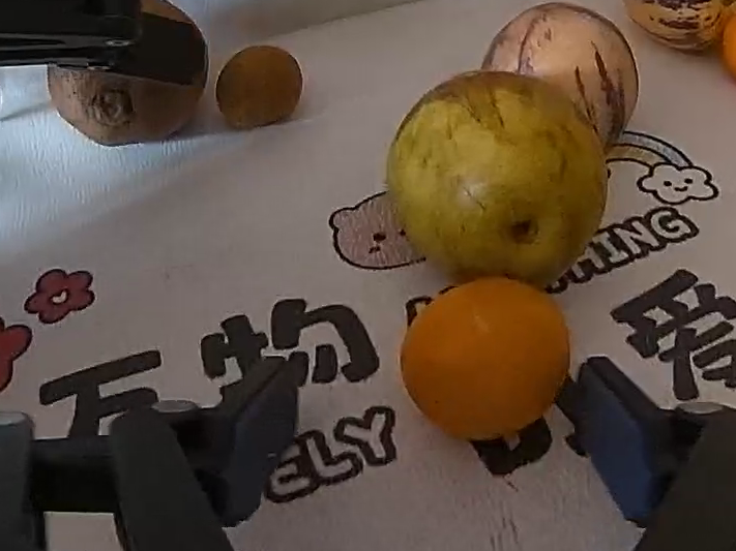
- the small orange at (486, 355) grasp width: 3.5 cm.
